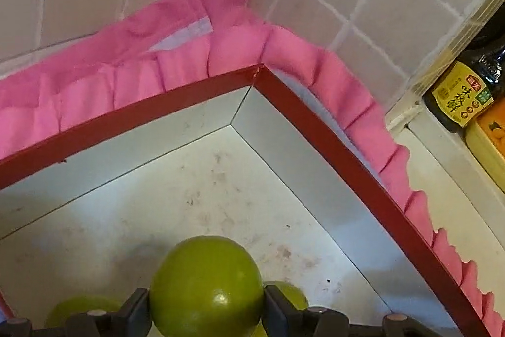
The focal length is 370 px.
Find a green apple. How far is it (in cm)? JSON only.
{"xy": [207, 291], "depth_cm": 12.6}
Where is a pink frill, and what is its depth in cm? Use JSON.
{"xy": [86, 79], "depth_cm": 23.6}
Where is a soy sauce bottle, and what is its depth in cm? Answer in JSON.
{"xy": [486, 74], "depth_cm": 37.9}
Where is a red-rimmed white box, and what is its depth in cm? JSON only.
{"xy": [308, 119], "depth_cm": 24.4}
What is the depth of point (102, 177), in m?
0.222
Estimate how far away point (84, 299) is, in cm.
15.9
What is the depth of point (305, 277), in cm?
24.9
